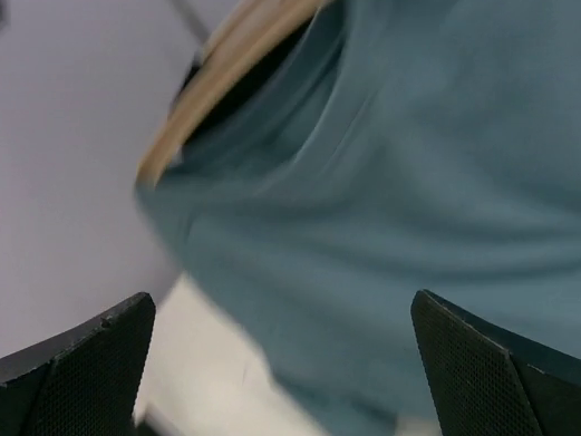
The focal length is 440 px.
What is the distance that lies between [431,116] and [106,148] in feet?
1.978

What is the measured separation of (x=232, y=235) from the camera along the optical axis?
13.41 inches

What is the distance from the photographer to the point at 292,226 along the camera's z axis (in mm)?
333

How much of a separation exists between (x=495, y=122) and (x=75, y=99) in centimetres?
63.5

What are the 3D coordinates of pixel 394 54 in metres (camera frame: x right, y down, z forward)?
(0.063, -0.099, 0.270)

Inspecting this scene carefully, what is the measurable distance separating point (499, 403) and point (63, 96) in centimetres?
74.8

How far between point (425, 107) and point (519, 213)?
105mm

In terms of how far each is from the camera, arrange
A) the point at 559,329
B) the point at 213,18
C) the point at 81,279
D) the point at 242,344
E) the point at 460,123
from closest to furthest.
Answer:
the point at 460,123, the point at 559,329, the point at 242,344, the point at 81,279, the point at 213,18

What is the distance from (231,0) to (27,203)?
0.527 m

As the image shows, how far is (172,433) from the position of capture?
1.978 feet

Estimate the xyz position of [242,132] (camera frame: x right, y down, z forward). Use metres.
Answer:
(-0.033, -0.058, 0.303)

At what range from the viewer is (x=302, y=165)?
0.296m

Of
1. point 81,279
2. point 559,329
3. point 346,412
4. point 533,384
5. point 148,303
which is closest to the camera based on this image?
point 533,384

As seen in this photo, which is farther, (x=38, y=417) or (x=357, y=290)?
(x=357, y=290)

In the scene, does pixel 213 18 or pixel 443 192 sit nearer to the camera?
pixel 443 192

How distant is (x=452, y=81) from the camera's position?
27.4cm

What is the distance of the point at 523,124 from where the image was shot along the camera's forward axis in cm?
27.8

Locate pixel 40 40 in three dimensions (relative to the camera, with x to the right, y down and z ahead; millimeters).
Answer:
(-368, -261, 651)

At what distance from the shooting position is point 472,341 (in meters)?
0.097

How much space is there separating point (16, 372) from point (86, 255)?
0.716m

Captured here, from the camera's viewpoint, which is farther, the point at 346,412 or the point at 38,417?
the point at 346,412

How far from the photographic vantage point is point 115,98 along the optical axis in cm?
73.3

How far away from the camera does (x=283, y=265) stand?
13.57 inches
